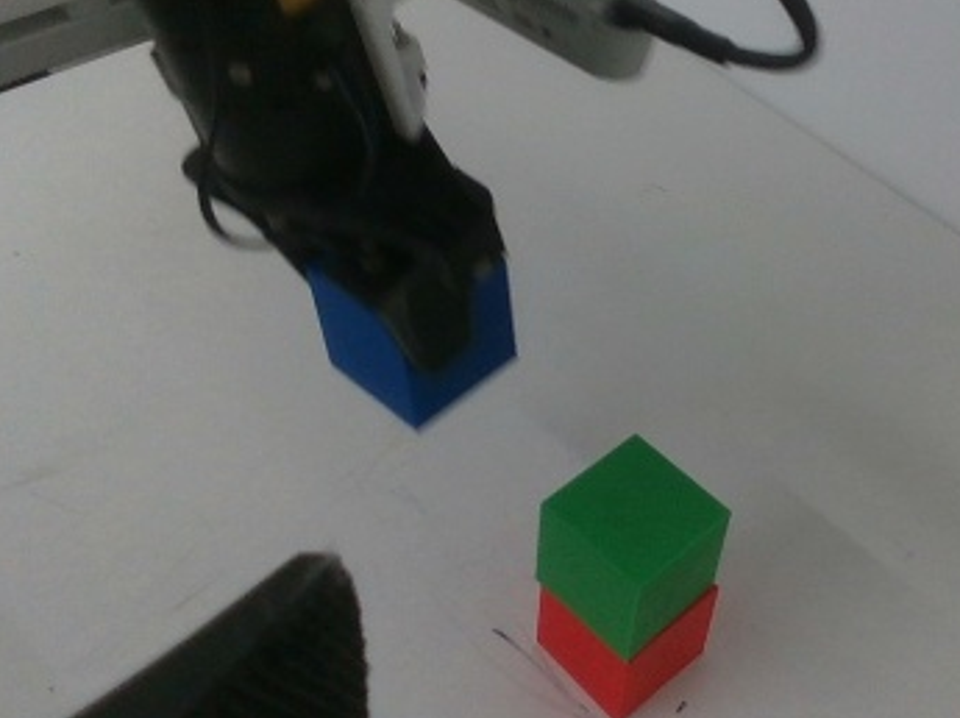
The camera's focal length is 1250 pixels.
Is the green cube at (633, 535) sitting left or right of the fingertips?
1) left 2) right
1) left
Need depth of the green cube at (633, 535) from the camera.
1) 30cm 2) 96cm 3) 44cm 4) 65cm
3) 44cm
